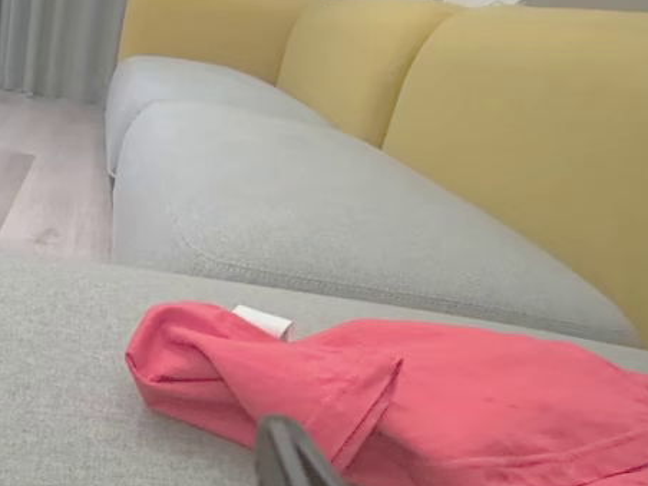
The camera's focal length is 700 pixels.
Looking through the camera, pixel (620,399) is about 15.6 inches away.
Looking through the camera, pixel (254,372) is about 11.5 inches away.
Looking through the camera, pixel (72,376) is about 12.7 inches away.
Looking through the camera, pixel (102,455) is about 10.7 inches away.
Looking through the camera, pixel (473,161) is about 56.3 inches away.
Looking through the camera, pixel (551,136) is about 48.8 inches away.
